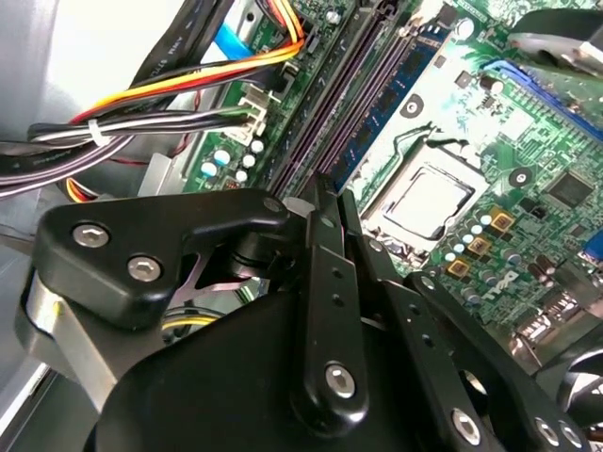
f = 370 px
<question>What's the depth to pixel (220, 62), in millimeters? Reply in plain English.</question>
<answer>The z-distance from the camera to pixel (220, 62) is 127 millimeters.</answer>
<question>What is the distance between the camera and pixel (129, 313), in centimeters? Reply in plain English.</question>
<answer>The distance from the camera to pixel (129, 313) is 6.7 centimeters.</answer>
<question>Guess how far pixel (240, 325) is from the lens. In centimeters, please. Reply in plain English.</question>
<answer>Pixel (240, 325) lies at roughly 7.4 centimeters from the camera.</answer>
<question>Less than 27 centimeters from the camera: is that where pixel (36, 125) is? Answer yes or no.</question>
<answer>Yes.</answer>
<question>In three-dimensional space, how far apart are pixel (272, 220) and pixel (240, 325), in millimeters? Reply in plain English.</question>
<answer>A string stretched from pixel (272, 220) to pixel (240, 325) would measure 41 millimeters.</answer>
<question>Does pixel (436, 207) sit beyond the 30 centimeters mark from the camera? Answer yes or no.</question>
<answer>No.</answer>
